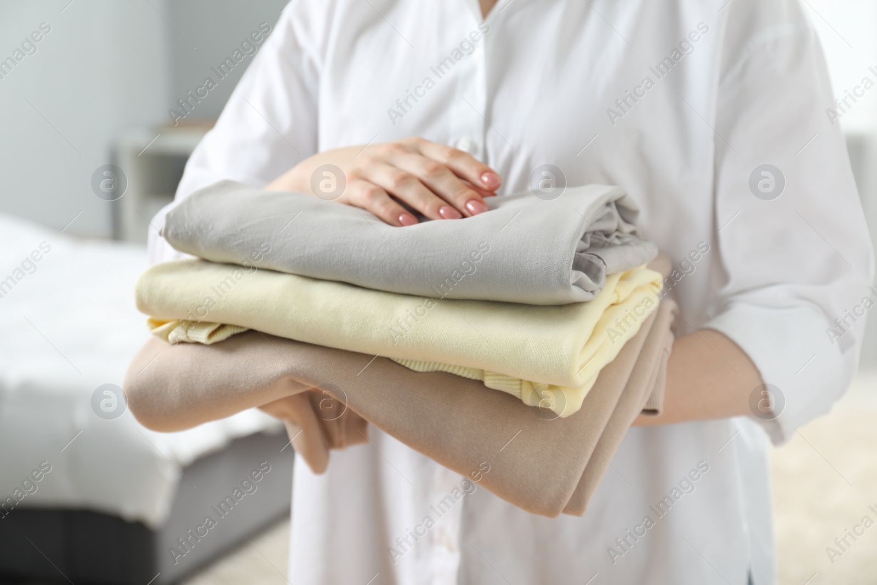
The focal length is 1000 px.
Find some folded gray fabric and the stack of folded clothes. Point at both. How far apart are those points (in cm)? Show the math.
Folded gray fabric: pixel (425, 247), depth ~ 61.8 cm
Stack of folded clothes: pixel (414, 330), depth ~ 62.8 cm
Gap in the image plane ~ 5.2 cm
Depth gap = 62.8 - 61.8 = 1.0 cm
Total distance = sqrt(gap in the image plane**2 + depth gap**2) = sqrt(5.2**2 + 1.0**2) = 5.3 cm
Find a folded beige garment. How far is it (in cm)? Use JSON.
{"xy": [405, 406], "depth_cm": 65.3}
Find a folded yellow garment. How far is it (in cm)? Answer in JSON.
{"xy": [413, 323], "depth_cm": 62.7}
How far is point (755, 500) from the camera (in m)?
0.89
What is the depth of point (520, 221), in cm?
61.2
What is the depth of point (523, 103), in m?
0.82
